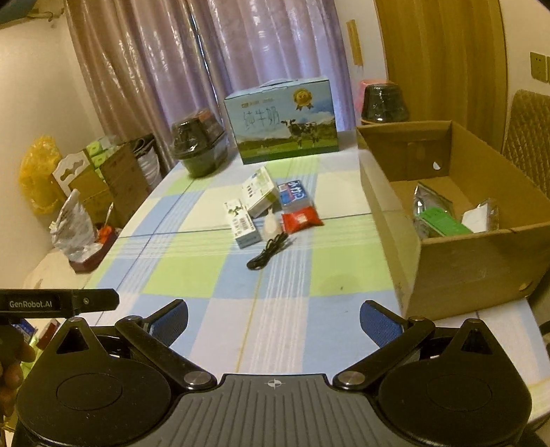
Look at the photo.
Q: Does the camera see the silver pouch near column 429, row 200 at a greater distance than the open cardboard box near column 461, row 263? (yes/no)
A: yes
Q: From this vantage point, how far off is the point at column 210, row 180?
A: The camera is 70.3 centimetres from the point at column 210, row 180.
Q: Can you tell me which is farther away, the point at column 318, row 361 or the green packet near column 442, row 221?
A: Farther: the point at column 318, row 361
